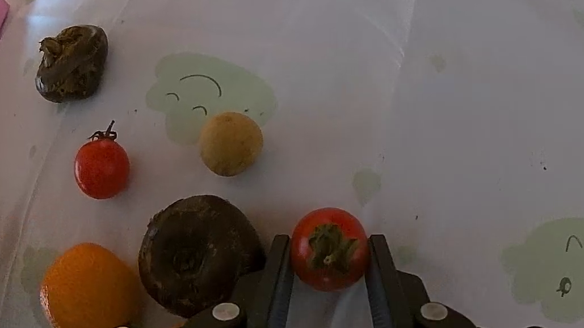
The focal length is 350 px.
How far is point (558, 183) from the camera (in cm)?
12.3
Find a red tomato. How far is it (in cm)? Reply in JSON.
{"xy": [328, 248], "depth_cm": 10.0}
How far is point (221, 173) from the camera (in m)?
0.12
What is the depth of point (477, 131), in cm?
13.3
